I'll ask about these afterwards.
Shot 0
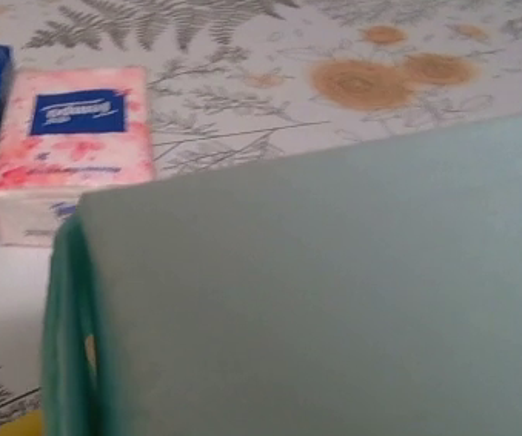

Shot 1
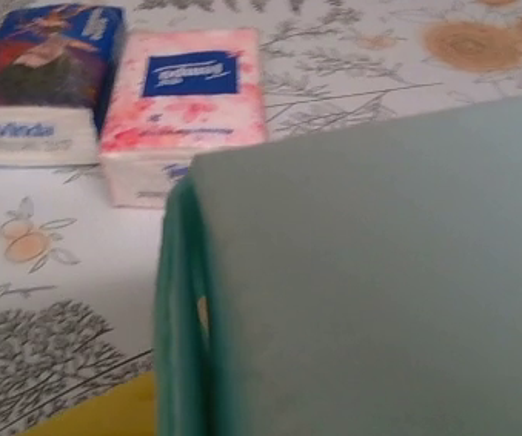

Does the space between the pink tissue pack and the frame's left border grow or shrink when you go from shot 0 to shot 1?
Grow.
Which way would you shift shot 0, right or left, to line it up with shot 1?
Right.
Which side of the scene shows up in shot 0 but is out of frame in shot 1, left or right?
Right.
